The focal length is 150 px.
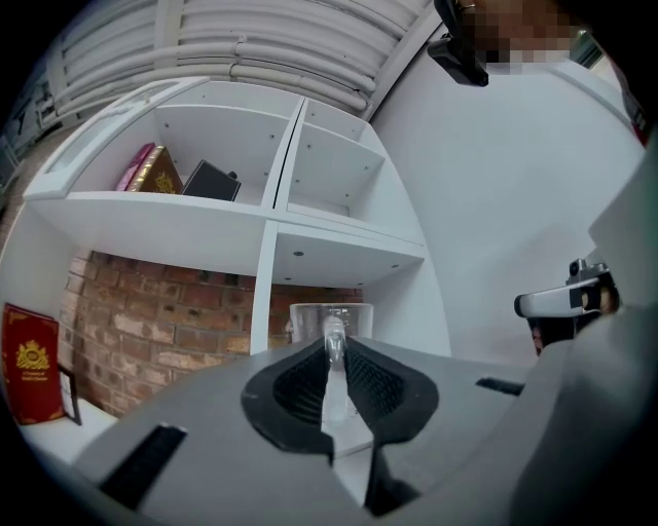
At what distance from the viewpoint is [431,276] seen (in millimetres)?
252

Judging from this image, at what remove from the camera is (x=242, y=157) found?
1.219 ft

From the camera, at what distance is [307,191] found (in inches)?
20.47

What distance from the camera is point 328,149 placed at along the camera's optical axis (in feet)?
1.252

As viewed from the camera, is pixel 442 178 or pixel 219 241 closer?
pixel 219 241

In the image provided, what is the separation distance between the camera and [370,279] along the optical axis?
0.371m

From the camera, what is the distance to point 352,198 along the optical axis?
0.557 meters

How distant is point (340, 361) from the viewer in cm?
10.5

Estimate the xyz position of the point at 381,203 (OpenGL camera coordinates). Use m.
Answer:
(0.148, 0.167, -0.418)

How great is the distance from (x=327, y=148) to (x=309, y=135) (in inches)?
2.45

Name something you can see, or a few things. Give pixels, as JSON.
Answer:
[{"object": "brick wall", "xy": [154, 307]}, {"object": "clear glass cup", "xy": [305, 318]}]

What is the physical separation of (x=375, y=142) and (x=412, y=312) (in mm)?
568

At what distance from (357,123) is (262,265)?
734 mm

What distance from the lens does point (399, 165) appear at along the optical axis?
2.694 ft

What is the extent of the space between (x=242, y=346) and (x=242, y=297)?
0.133 metres

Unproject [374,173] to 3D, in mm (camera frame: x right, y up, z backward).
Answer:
(144, 288, -453)

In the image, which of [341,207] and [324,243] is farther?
[341,207]

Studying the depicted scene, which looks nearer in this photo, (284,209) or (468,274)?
(284,209)
